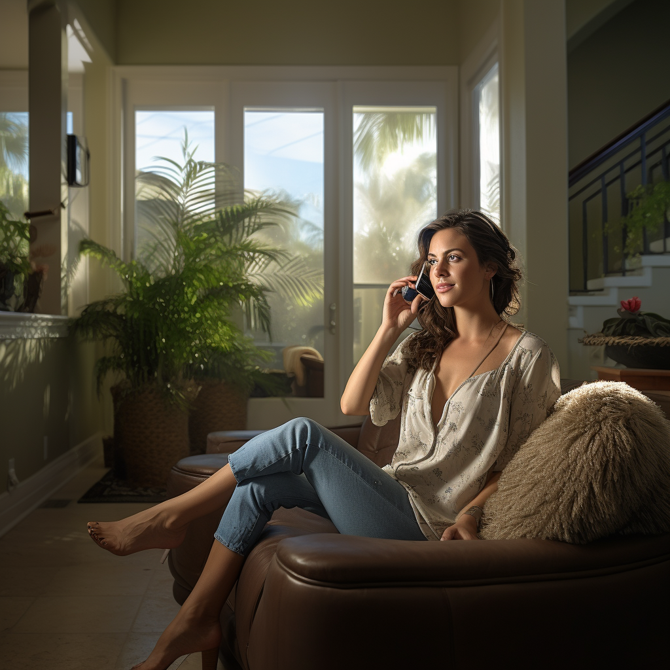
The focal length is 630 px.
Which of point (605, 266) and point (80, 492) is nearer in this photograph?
point (80, 492)

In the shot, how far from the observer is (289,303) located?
4.27 metres

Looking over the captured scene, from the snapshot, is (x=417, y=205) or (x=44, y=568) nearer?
(x=44, y=568)

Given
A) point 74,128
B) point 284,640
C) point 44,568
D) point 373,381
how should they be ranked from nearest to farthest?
point 284,640, point 373,381, point 44,568, point 74,128

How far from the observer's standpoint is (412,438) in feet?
4.89

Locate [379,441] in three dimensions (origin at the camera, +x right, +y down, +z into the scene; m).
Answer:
(0.14, 0.34, 2.00)

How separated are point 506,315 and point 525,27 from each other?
6.70 feet

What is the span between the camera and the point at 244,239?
13.0 feet

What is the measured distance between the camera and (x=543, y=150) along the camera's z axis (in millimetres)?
2971

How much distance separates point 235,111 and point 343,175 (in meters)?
0.84

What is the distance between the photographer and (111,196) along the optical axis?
418 centimetres

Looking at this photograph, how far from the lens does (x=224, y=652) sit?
4.81 ft

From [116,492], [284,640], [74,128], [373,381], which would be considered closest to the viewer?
[284,640]

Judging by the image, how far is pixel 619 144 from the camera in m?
4.45

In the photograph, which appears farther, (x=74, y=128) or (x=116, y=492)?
(x=74, y=128)

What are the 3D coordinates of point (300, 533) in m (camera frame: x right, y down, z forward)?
(-0.08, 0.45, 1.42)

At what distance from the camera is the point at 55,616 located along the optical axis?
1.85 meters

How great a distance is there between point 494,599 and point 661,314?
11.7ft

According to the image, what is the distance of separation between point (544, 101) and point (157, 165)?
250 cm

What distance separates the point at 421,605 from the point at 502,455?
536 mm

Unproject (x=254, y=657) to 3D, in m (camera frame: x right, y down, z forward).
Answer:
(-0.13, 0.53, 1.04)

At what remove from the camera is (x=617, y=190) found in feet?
18.1

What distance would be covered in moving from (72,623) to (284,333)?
104 inches
